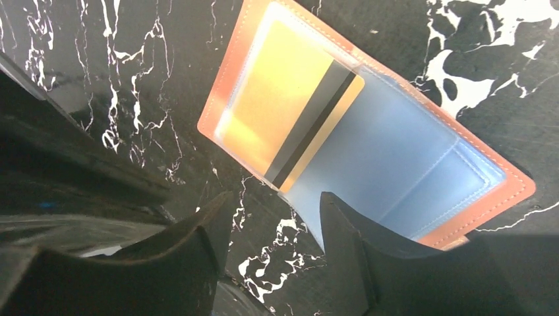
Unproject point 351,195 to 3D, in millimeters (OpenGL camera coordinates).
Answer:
(40, -20, -161)

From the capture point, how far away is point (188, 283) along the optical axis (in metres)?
0.07

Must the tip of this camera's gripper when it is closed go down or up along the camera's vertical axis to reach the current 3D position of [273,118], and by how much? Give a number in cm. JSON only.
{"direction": "up", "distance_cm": 4.4}

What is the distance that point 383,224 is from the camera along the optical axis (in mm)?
157

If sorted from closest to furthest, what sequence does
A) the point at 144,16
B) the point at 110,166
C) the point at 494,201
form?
the point at 110,166
the point at 494,201
the point at 144,16

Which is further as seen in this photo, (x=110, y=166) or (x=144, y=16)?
(x=144, y=16)

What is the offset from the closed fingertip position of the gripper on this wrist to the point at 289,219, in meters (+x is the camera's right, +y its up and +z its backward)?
(0.009, -0.024, -0.060)

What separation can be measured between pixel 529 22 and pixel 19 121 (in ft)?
0.57

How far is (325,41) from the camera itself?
0.466 ft

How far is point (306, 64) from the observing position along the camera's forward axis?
0.487 feet

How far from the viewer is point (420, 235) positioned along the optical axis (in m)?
0.15

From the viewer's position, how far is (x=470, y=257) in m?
0.04

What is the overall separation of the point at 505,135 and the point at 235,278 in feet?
0.81

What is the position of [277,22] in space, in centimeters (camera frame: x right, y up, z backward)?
(-0.1, 7.4, -15.2)

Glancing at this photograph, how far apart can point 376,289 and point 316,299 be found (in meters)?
0.18

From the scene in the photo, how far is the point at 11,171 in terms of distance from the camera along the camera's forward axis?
0.272ft

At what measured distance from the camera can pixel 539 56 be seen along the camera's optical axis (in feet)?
0.35

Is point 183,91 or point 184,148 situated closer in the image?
point 183,91

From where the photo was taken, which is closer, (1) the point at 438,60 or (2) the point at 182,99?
(1) the point at 438,60

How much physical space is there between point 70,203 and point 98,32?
21.8cm

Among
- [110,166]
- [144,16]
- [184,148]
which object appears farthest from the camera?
[184,148]

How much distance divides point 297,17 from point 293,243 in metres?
0.15

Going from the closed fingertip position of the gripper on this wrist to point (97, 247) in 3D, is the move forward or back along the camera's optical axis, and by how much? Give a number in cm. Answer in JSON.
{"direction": "back", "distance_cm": 3.7}

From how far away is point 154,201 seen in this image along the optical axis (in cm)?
12.7

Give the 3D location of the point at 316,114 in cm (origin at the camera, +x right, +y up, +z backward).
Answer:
(1.9, 2.5, -15.3)

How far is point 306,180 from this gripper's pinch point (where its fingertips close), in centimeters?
3.0

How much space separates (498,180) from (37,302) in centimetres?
15.8
